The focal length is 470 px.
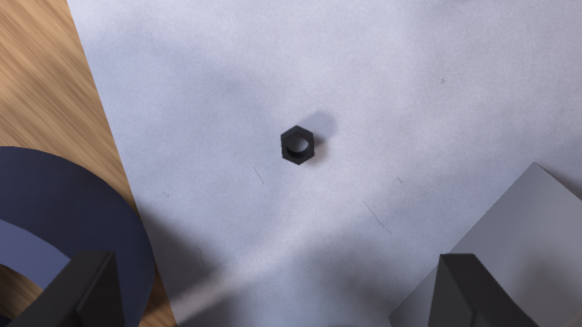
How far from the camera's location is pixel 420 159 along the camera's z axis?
0.196m

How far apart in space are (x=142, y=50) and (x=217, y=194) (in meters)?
0.065

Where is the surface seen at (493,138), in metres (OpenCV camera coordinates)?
(0.082, -0.010, 0.193)

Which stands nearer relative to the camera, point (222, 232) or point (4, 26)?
point (4, 26)

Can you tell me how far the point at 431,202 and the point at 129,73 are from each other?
0.438ft

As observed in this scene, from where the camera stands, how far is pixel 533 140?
194 millimetres

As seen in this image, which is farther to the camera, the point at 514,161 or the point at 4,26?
the point at 514,161

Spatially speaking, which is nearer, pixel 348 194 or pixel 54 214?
pixel 54 214

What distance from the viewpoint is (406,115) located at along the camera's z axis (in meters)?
0.188

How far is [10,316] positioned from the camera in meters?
0.226

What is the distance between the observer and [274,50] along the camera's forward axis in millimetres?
177

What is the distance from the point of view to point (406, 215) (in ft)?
0.679

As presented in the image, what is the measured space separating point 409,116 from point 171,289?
0.435 ft

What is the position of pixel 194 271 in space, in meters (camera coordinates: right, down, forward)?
(-0.044, 0.049, 0.217)

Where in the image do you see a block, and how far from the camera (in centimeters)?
[534, 260], 17.0 centimeters

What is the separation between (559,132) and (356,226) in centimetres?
9.1

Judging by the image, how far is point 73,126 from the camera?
18.8 centimetres

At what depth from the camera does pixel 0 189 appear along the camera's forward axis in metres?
0.161

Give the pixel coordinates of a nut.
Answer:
(302, 154)
